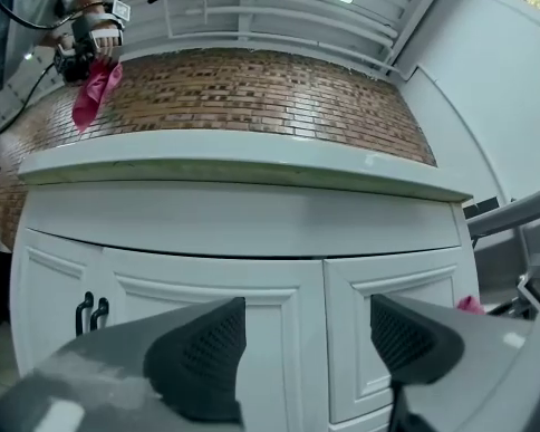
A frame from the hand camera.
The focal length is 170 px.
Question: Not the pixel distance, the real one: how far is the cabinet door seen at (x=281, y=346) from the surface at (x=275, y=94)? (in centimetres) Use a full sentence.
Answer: Measured in 3D, the distance from the cabinet door seen at (x=281, y=346) to the surface at (x=275, y=94) is 123.1 centimetres.

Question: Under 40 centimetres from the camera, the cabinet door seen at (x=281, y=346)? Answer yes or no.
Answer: yes

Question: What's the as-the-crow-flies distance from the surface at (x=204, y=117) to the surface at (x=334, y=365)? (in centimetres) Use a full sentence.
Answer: The distance from the surface at (x=204, y=117) to the surface at (x=334, y=365) is 110.9 centimetres.

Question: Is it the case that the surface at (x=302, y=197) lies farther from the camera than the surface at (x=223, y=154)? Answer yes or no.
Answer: yes

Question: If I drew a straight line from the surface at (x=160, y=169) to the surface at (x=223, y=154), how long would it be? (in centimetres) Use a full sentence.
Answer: The vector from the surface at (x=160, y=169) to the surface at (x=223, y=154) has a length of 8.7 centimetres.

